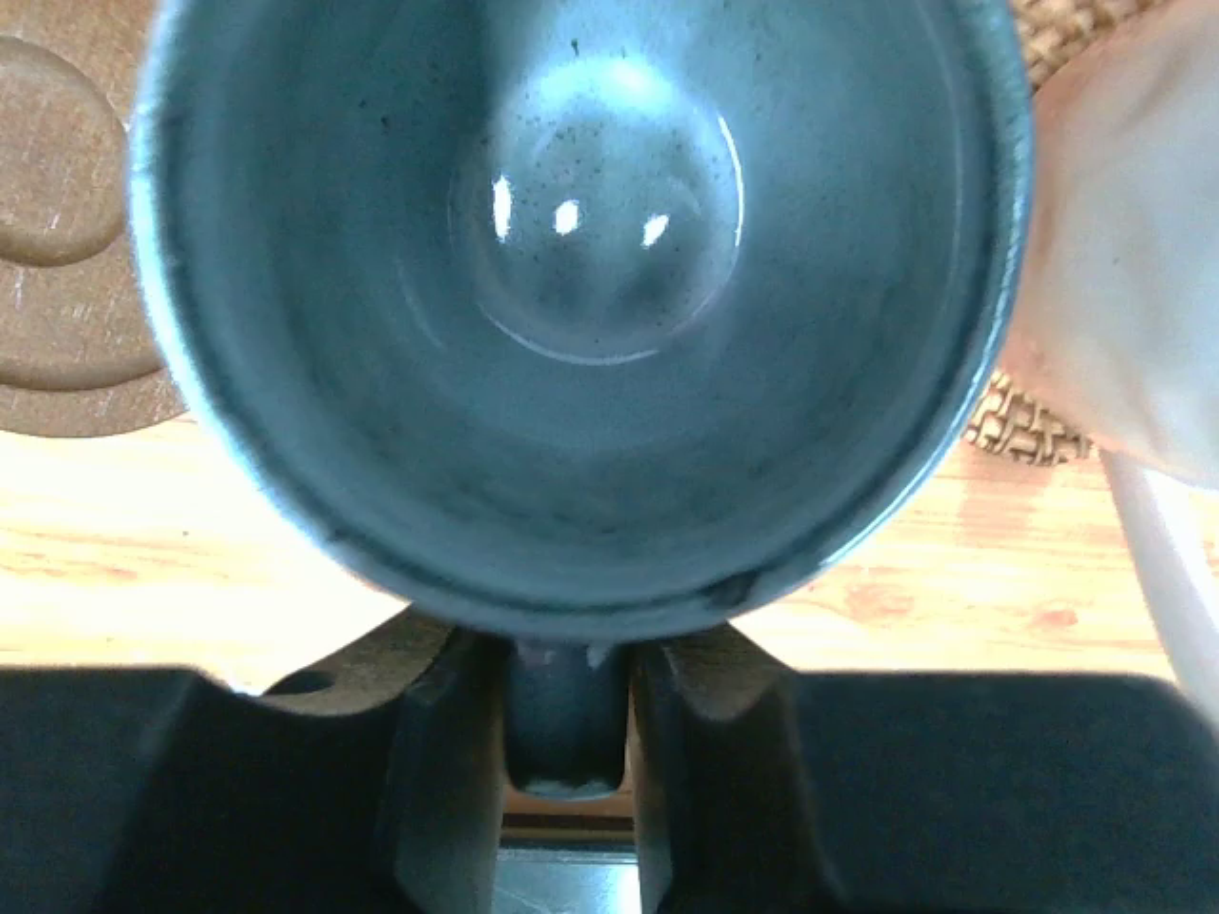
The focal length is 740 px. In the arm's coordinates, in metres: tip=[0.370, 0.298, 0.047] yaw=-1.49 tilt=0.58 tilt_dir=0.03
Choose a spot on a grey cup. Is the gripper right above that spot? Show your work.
Grey cup: at (585, 309)
Where the gripper would land: (572, 549)
Offset right in the image ≈ 0.002 m
Offset up in the image ≈ 0.050 m
Image right, in the arm's axes = (cos(yaw), sin(yaw)) = (cos(-1.49), sin(-1.49)) = (0.081, -0.997)
Image up, in the arm's axes = (-sin(yaw), cos(yaw)) = (0.997, 0.081)
Move = offset right · image right + offset up · image up = 0.002 · (0.081, -0.997) + 0.050 · (0.997, 0.081) = (0.050, 0.002) m
Goal = tip + move = (0.370, 0.298) + (0.050, 0.002) = (0.420, 0.300) m
Length of the move = √(0.050² + 0.002²) = 0.050 m
Lined up (within 0.02 m)? 0.050 ≥ 0.02, so no
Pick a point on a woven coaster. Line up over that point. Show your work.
Woven coaster: at (1014, 427)
Where the gripper would land: (572, 549)
Offset right in the image ≈ 0.102 m
Offset up in the image ≈ 0.019 m
Image right, in the arm's axes = (cos(yaw), sin(yaw)) = (cos(-1.49), sin(-1.49)) = (0.081, -0.997)
Image up, in the arm's axes = (-sin(yaw), cos(yaw)) = (0.997, 0.081)
Move = offset right · image right + offset up · image up = 0.102 · (0.081, -0.997) + 0.019 · (0.997, 0.081) = (0.027, -0.100) m
Goal = tip + move = (0.370, 0.298) + (0.027, -0.100) = (0.397, 0.198) m
Length of the move = √(0.027² + (-0.100)²) = 0.104 m
Lined up to begin with (within 0.02 m)? 0.104 ≥ 0.02, so no
